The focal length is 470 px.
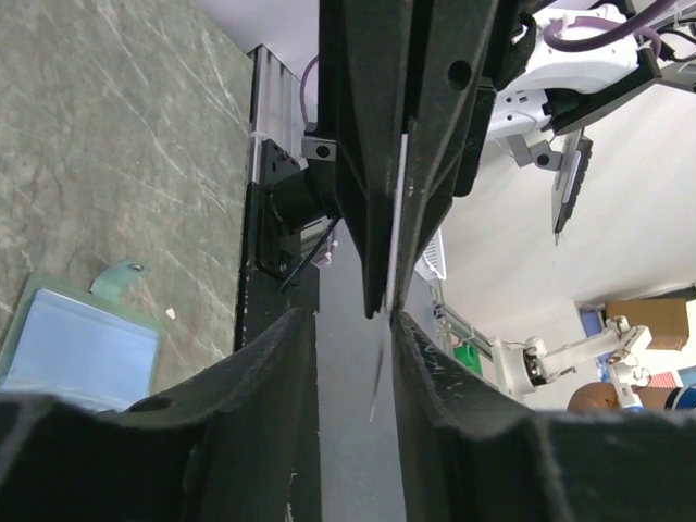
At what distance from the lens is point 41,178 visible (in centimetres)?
36.1

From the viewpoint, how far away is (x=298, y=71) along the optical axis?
76.9cm

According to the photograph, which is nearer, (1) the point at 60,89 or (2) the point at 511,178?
(1) the point at 60,89

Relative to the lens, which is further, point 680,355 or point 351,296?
point 680,355

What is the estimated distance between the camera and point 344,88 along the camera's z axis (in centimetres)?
17.4

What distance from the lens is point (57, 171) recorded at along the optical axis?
37.3 centimetres

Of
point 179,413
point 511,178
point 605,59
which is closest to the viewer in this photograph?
point 179,413

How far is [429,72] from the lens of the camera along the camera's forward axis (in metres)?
0.15

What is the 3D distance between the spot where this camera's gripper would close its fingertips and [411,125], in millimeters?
65

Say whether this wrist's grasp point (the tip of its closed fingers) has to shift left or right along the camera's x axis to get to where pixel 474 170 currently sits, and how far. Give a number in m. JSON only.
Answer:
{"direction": "right", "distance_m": 0.054}

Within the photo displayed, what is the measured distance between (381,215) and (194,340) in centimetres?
32.6

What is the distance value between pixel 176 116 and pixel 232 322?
9.02 inches

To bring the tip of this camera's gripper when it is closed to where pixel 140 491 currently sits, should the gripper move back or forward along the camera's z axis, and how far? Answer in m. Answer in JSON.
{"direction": "back", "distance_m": 0.105}

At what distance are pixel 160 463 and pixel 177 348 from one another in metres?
0.39

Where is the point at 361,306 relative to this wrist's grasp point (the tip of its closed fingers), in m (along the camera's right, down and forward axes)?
(0.020, 0.049, 0.549)

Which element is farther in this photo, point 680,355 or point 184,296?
point 680,355

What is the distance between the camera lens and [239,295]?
50.1 cm

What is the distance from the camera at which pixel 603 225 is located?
1.67 meters

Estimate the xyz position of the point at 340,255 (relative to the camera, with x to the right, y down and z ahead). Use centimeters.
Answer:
(-1.0, -0.9, 70.0)

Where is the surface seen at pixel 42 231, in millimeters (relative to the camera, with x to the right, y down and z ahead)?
(-221, -22, 347)

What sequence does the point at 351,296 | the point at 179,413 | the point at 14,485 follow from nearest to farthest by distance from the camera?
the point at 14,485 → the point at 179,413 → the point at 351,296

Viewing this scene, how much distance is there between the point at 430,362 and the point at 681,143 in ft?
4.98

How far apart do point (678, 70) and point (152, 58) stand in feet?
2.25

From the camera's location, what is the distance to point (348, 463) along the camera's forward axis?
0.54 meters

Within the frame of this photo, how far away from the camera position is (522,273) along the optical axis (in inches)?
79.72

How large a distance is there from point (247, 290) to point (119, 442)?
1.549 ft

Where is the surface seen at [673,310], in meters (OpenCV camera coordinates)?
(1.669, 0.254, 2.311)
